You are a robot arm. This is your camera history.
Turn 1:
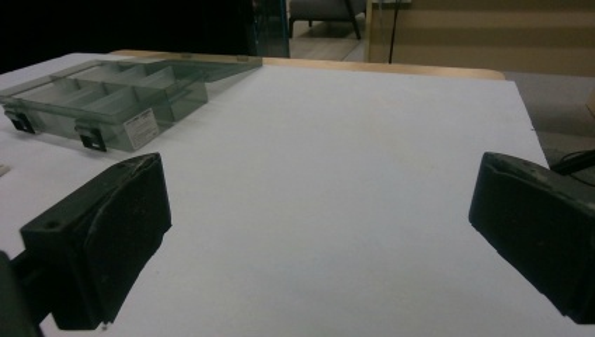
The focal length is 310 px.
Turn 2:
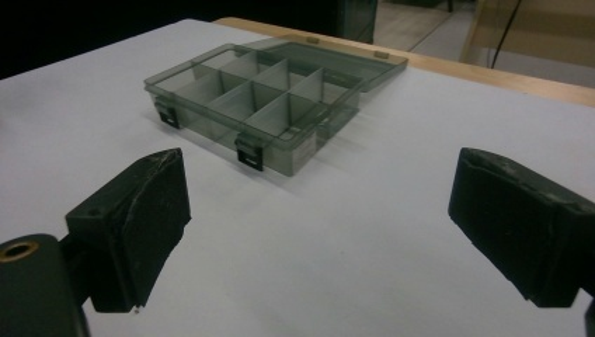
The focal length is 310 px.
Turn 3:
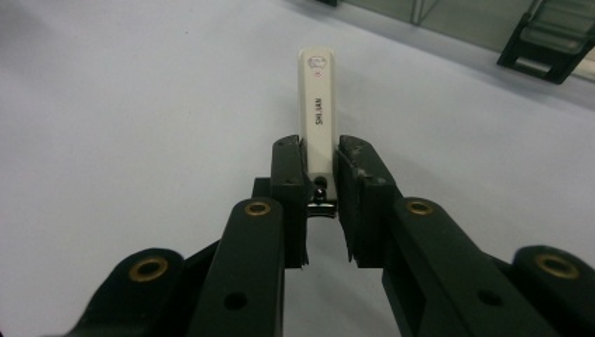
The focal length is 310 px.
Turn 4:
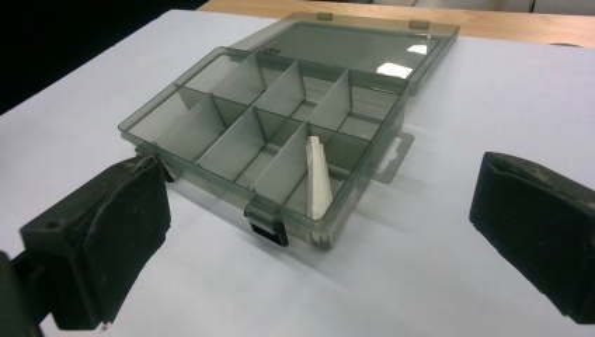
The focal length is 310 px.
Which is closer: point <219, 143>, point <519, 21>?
Point <219, 143>.
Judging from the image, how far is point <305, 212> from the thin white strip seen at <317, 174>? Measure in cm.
Approx. 3.1 centimetres.
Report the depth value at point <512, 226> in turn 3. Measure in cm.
Approx. 11.1 centimetres.
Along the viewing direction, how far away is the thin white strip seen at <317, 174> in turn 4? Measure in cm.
Approx. 18.8 centimetres.
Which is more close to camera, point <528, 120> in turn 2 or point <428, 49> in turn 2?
Point <528, 120> in turn 2.
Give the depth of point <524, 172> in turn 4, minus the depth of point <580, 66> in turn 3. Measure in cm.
-5.9 centimetres.
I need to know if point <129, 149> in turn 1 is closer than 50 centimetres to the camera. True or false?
True.
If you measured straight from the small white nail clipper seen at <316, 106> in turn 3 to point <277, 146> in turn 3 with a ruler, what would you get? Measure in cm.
Approx. 1.9 centimetres.
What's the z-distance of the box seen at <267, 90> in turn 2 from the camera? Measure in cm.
Approx. 31.0 centimetres.
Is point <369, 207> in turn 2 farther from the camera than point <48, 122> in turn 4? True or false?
False.
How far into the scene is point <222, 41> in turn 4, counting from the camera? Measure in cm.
Approx. 41.3 centimetres.
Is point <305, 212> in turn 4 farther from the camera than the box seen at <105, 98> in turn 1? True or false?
False.
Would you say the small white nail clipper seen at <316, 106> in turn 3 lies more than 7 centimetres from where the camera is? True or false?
True.
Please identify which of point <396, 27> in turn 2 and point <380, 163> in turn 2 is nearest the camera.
Point <380, 163> in turn 2.
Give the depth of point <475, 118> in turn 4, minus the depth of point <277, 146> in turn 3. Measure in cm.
13.6 centimetres.
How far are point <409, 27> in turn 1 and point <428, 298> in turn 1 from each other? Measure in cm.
Approx. 145.4 centimetres.
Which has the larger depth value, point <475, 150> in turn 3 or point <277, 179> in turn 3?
Point <475, 150> in turn 3.
